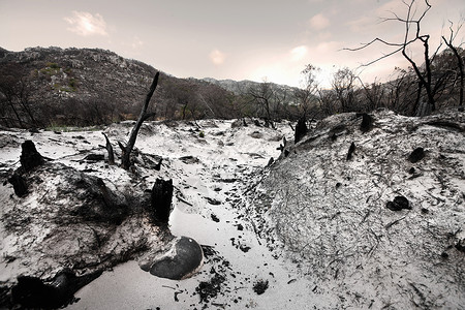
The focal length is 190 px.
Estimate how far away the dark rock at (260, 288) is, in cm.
201.1
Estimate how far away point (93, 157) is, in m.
3.189
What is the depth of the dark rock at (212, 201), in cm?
373.4
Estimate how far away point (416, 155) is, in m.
2.283
